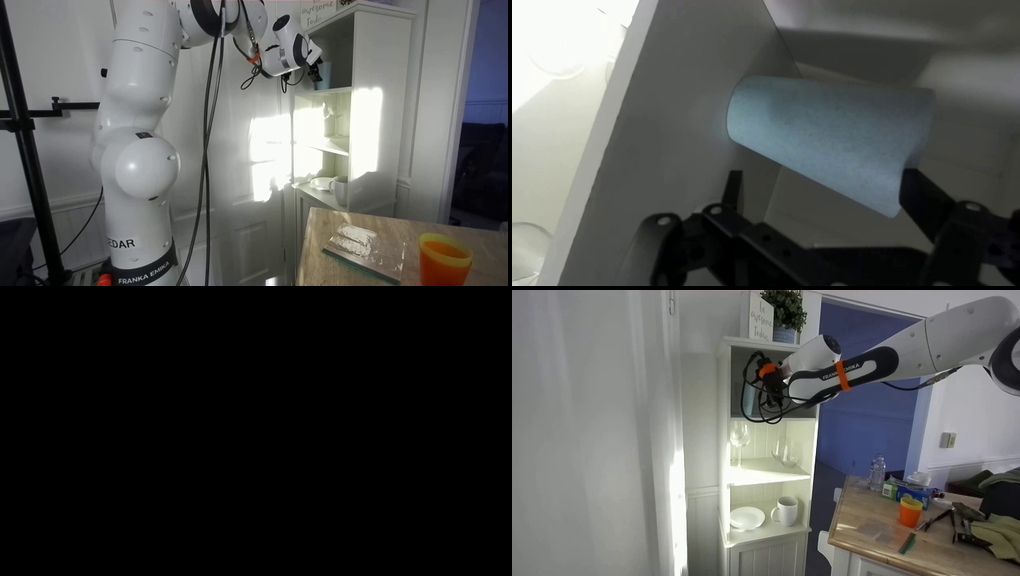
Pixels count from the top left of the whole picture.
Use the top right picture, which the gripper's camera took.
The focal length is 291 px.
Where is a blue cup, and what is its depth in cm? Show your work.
Location: (830, 140)
Edge pixels: (735, 86), (918, 157)
Size in pixels = sqrt((918 - 735)^2 + (157 - 86)^2) = 196 px
Physical size ≈ 13.2 cm
Depth = focal length * physical size / size in pixels = 291 * 13.2 / 196 = 19.6 cm
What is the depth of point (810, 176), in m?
0.203
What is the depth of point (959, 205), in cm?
11.7
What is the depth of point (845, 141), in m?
0.175
